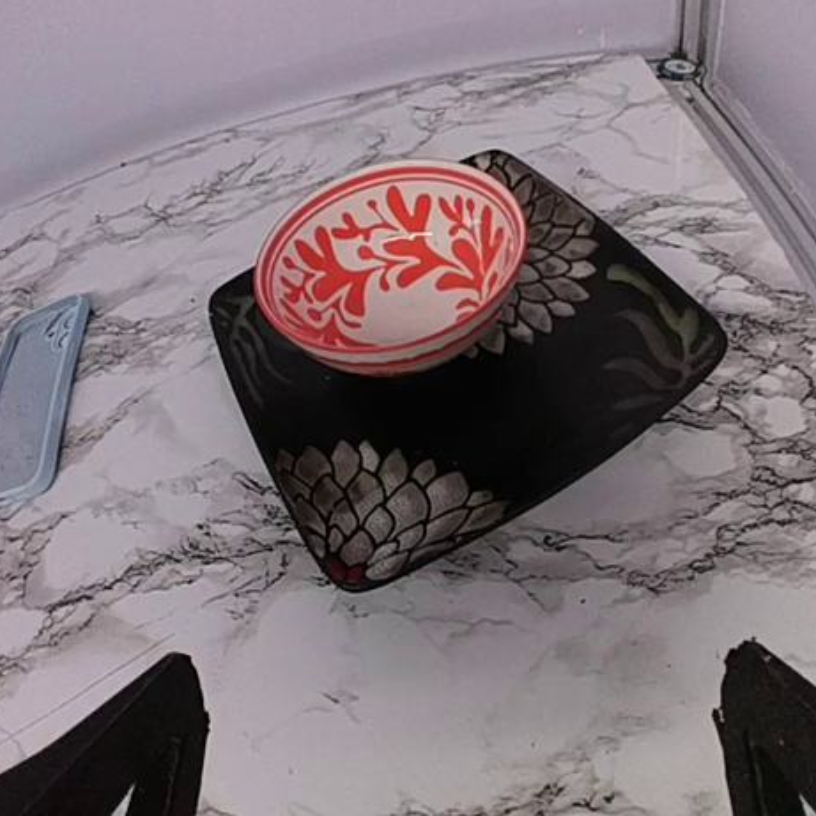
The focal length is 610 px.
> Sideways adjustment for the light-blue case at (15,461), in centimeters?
left 26.7
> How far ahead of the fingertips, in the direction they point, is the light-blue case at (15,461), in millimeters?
190
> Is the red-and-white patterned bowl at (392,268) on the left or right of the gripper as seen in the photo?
left
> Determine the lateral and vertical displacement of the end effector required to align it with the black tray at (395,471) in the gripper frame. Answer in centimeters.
left 2.6, down 5.3
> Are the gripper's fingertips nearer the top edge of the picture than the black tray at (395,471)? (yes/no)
No.
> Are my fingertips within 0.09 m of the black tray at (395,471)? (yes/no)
No.
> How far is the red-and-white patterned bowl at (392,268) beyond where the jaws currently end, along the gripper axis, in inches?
9.0
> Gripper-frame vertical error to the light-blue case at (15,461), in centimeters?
down 8.4
